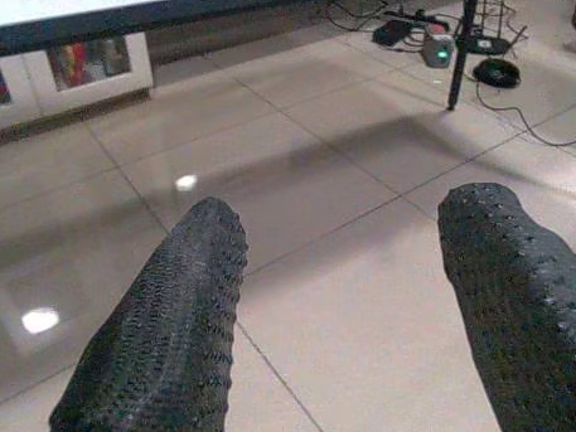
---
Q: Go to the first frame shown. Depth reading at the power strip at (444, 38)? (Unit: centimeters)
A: 179.2 cm
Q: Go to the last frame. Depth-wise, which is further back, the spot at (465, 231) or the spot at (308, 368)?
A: the spot at (308, 368)
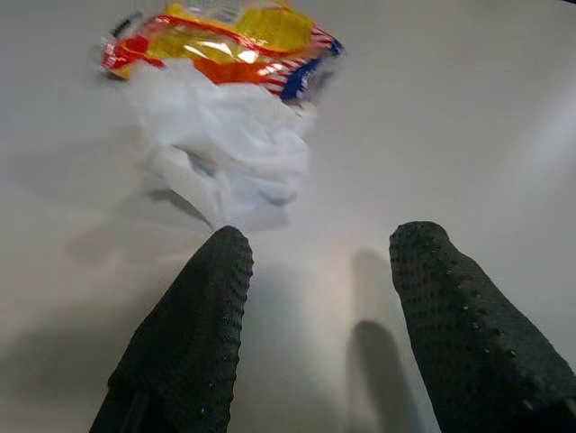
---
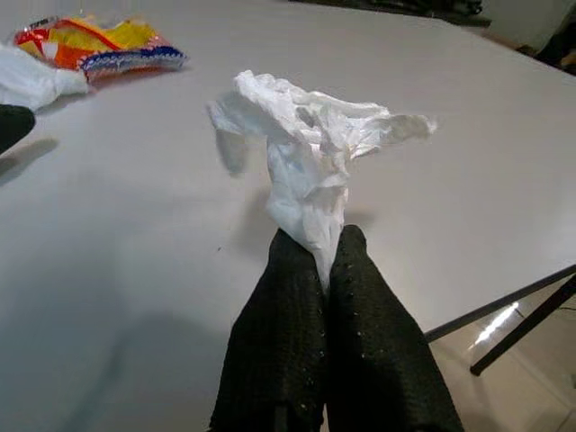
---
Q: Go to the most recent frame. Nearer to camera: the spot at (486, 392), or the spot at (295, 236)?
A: the spot at (295, 236)
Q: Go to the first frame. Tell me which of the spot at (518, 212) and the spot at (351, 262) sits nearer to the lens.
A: the spot at (518, 212)
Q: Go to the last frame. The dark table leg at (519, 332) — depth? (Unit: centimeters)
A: 92.3 cm
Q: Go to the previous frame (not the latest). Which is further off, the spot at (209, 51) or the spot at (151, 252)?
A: the spot at (209, 51)
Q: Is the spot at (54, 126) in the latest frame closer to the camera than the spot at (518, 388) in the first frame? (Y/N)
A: N
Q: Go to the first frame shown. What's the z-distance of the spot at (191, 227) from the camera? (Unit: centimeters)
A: 9.4 cm
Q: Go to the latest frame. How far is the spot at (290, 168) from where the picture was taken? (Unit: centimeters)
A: 9.2 cm
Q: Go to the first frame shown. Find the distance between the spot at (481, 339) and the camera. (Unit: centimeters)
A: 8.0 cm
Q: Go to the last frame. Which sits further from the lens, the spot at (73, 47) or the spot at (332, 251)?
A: the spot at (73, 47)
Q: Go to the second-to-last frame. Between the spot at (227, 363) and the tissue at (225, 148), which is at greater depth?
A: the tissue at (225, 148)
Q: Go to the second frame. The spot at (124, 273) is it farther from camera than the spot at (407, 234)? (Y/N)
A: Y
